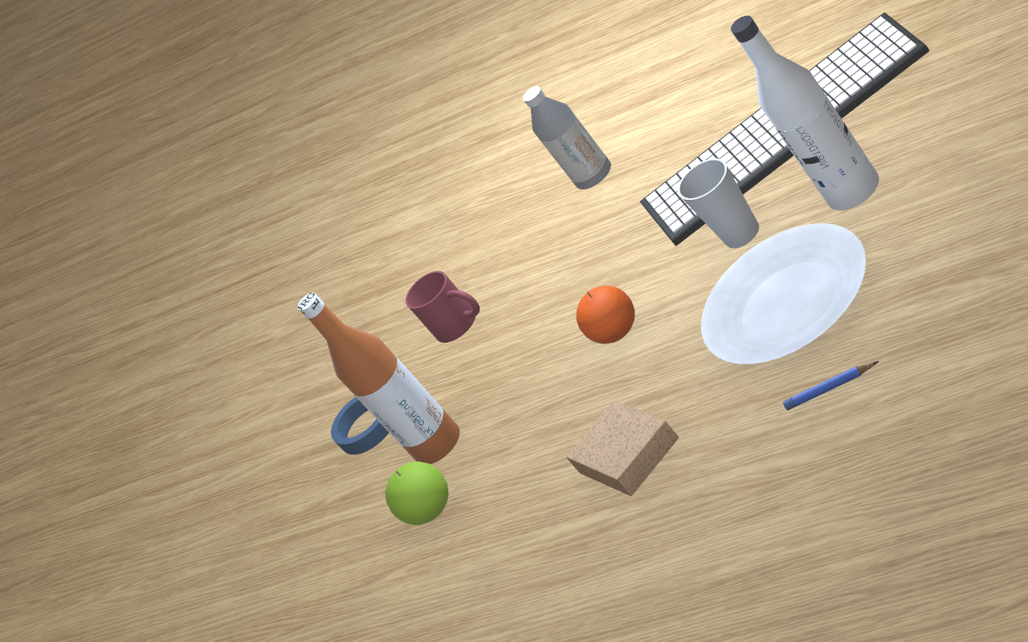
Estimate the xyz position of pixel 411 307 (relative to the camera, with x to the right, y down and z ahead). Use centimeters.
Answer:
(-14.6, -1.9, 309.9)

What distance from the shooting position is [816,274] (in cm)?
275.2

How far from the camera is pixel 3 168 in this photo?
4507mm

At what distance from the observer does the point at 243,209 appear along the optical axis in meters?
3.770

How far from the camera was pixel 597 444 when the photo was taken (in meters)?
2.720

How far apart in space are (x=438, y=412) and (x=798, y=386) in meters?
0.541

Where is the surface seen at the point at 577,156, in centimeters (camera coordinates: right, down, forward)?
(9.3, -24.0, 315.6)

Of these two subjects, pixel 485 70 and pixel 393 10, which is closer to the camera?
pixel 485 70

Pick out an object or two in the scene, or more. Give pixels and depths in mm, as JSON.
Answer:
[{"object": "bottle", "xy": [385, 386], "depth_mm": 2867}, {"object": "box", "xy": [622, 447], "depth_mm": 2687}]

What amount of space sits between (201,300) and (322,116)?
1.404ft

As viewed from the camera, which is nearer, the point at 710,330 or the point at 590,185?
the point at 710,330

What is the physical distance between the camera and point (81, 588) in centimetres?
324.2

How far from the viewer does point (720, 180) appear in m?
2.885

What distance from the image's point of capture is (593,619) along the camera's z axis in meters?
2.560

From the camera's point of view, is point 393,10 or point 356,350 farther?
point 393,10

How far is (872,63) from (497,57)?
33.01 inches

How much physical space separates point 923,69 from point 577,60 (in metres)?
0.707

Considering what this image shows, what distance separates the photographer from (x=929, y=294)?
261.1cm
